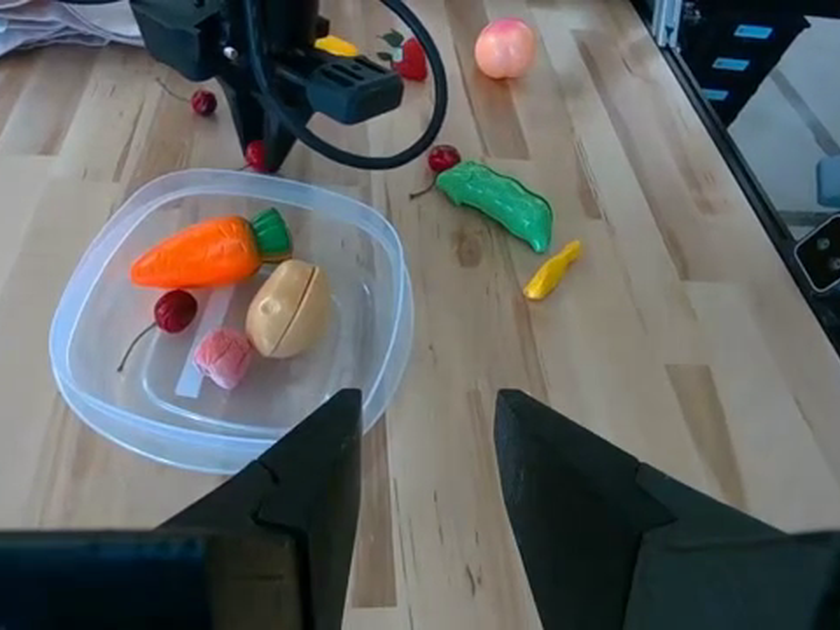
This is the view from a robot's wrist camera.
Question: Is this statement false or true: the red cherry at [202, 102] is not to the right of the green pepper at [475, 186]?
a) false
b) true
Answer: b

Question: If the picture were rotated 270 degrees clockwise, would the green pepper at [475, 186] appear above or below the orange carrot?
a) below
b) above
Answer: b

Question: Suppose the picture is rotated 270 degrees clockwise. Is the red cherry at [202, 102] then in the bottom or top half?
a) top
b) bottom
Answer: b

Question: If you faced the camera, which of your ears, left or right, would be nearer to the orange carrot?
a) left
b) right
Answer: b

